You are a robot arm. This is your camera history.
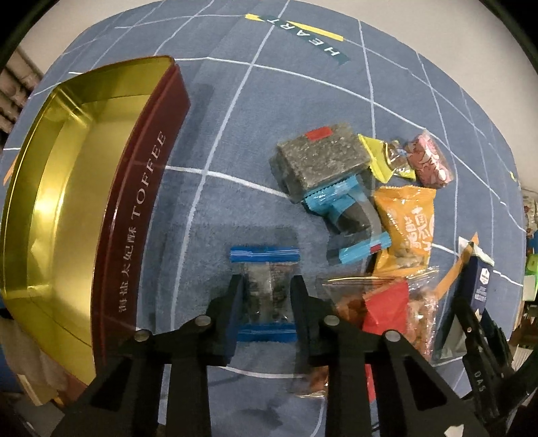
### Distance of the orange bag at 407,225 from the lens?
12.5 cm or so.

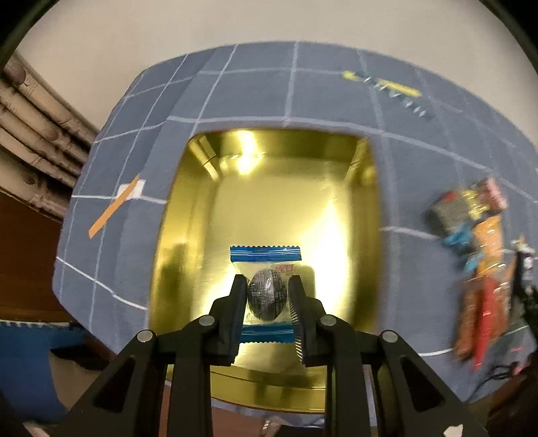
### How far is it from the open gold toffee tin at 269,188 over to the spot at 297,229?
It comes to 5.1 cm.

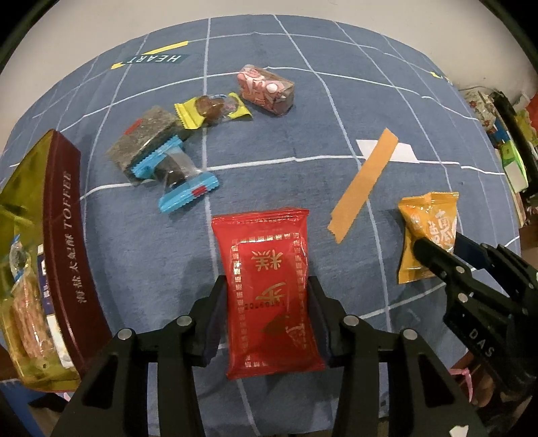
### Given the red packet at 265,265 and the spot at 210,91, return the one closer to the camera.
Looks like the red packet at 265,265.

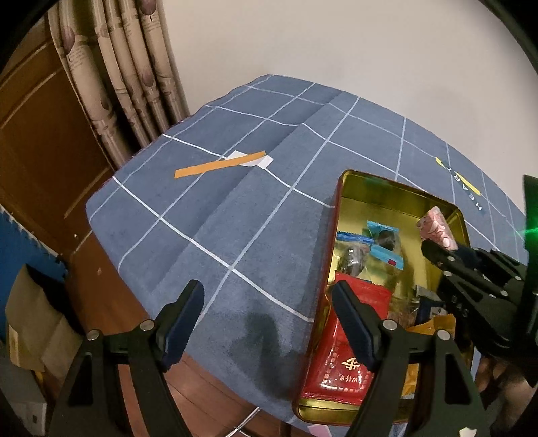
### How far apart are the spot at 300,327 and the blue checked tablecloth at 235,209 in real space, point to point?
It comes to 14.0 cm.

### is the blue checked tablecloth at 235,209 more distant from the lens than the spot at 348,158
No.

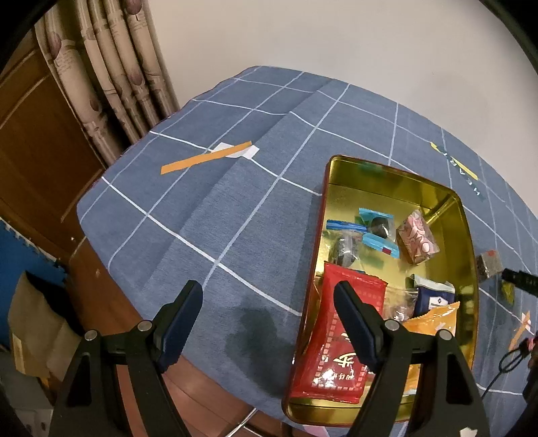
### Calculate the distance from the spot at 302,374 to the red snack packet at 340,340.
3.6 cm or so.

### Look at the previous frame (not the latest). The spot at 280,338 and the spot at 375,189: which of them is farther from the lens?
Farther: the spot at 375,189

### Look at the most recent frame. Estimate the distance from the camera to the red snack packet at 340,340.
Somewhere near 12.4 cm.

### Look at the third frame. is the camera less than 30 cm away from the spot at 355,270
Yes.

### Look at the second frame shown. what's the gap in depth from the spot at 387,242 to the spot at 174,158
That's about 5.7 cm.

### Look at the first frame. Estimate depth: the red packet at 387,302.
Roughly 10.2 cm.

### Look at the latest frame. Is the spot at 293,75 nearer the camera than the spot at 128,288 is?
No.

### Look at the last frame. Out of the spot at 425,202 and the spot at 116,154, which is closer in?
That's the spot at 425,202.

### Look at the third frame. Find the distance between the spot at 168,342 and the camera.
About 6.2 cm.

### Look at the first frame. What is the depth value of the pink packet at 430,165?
About 13.0 cm.

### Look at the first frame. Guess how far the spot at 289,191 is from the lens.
Around 13.8 cm.

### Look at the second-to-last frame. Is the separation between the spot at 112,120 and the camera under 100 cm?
Yes.

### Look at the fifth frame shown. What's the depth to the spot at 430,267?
Somewhere near 17.8 cm.

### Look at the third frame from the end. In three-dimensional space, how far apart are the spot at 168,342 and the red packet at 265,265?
Around 6.8 cm.

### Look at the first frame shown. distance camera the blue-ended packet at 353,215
11.8 cm.

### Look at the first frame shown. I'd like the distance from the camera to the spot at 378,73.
About 17.0 cm from the camera.

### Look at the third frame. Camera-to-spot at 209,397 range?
Roughly 10.4 cm from the viewpoint.

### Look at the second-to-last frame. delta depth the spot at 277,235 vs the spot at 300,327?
Close to 4.5 cm.

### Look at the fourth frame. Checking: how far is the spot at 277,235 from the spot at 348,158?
roughly 17.2 cm

